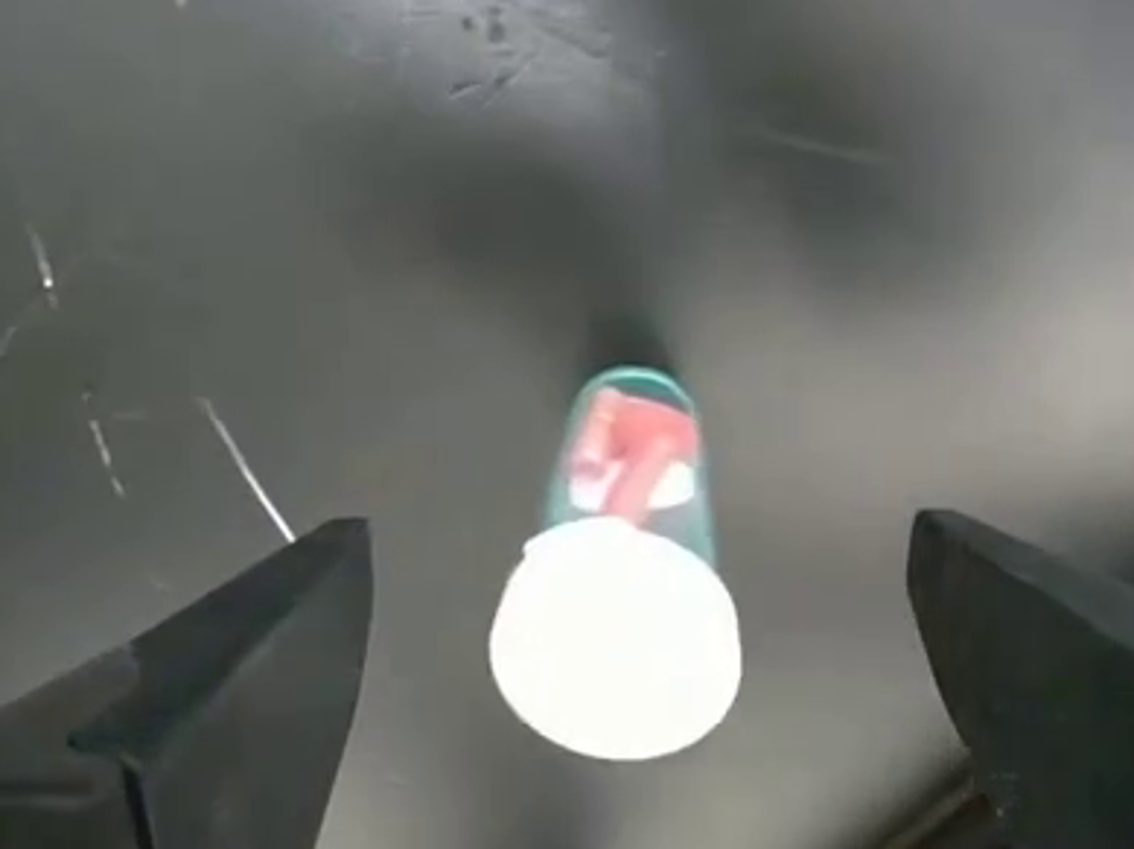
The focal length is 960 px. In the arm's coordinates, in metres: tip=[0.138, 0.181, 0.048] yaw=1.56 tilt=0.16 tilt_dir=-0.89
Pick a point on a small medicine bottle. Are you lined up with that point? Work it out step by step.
Small medicine bottle: at (622, 584)
Where the gripper would land: (663, 565)
Error right in the picture ≈ -0.004 m
Error up in the picture ≈ 0.000 m
Picture right, in the arm's axes = (cos(yaw), sin(yaw)) = (cos(1.56), sin(1.56)) = (0.011, 1.000)
Picture up, in the arm's axes = (-sin(yaw), cos(yaw)) = (-1.000, 0.011)
Move = error right * picture right + error up * picture up = -0.004 * (0.011, 1.000) + 0.000 * (-1.000, 0.011) = (0.000, -0.004) m
Target = tip + move = (0.138, 0.181) + (0.000, -0.004) = (0.138, 0.177) m
Length of the move = sqrt(0.000^2 + (-0.004)^2) = 0.004 m
Lined up (within 0.02 m)? 0.004 < 0.02, so yes
